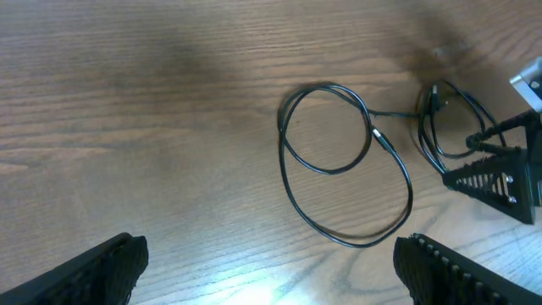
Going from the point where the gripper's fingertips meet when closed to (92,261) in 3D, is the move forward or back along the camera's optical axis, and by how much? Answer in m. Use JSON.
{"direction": "back", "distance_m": 0.022}

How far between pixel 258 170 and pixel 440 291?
0.845ft

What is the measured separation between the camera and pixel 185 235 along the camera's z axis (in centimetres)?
29.4

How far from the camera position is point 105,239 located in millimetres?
274

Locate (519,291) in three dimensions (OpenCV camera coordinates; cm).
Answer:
(5.5, 3.1, 6.1)

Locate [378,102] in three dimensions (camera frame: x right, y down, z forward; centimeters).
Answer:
(14.9, -7.2, 38.9)

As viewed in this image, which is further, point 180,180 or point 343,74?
point 343,74

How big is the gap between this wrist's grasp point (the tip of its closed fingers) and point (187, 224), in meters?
0.225

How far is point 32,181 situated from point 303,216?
11.15 inches

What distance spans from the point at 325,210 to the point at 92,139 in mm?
274

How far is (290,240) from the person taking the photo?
322 mm

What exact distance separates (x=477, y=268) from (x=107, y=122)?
32.7cm

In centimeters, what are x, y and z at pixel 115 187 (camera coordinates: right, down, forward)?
(-16.4, 3.6, 28.5)

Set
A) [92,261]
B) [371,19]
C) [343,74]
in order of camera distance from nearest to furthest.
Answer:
[92,261] → [343,74] → [371,19]

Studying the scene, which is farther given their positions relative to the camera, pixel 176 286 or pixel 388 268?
pixel 388 268

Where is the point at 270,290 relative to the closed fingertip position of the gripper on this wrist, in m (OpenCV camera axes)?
(-0.002, 0.120, 0.212)

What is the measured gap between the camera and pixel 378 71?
398 millimetres

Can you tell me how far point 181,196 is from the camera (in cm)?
30.0

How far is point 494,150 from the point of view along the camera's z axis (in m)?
0.326

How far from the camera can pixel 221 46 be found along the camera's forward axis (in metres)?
0.343

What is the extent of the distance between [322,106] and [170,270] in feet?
0.866

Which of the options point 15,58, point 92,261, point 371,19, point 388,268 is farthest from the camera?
point 371,19

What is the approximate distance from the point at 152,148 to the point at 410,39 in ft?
1.333

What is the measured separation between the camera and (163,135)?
30.6 centimetres

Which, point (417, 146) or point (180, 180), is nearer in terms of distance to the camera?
point (180, 180)

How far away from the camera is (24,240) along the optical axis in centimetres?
25.7

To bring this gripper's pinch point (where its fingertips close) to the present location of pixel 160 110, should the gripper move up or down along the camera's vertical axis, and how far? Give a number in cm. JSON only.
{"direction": "up", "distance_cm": 8.1}
